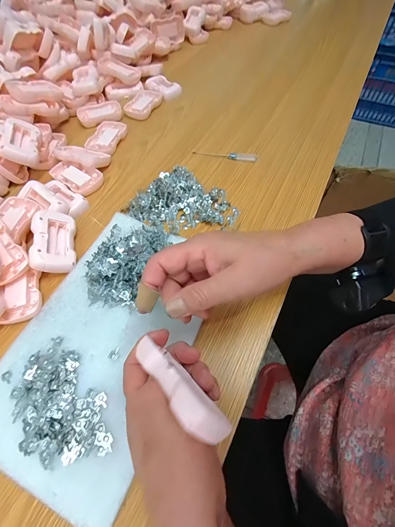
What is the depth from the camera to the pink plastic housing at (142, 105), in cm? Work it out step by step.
Edges: (129, 117), (155, 91)
True size across the line of sight ≈ 8.0 cm
Size in pixels = sqrt((155 - 129)^2 + (117 - 91)^2) = 37 px
Focal length ≈ 250 px
Depth = focal length * true size / size in pixels = 250 * 8.0 / 37 = 54.1 cm
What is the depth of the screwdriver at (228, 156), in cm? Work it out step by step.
Edges: (192, 153), (257, 157)
True size across the line of sight ≈ 12.0 cm
Size in pixels = sqrt((257 - 192)^2 + (157 - 153)^2) = 65 px
Depth = focal length * true size / size in pixels = 250 * 12.0 / 65 = 46.2 cm
